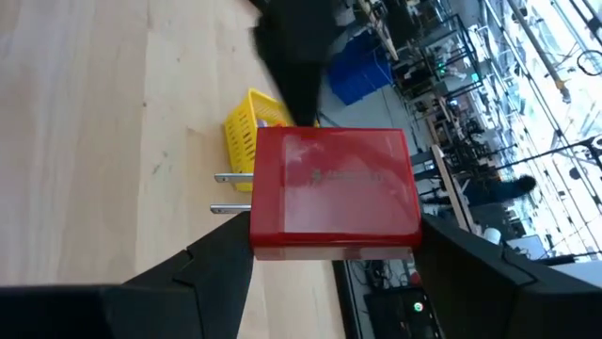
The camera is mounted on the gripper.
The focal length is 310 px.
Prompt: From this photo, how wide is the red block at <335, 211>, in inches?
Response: 2.1 in

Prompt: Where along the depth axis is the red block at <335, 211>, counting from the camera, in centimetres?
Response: 9.5 cm

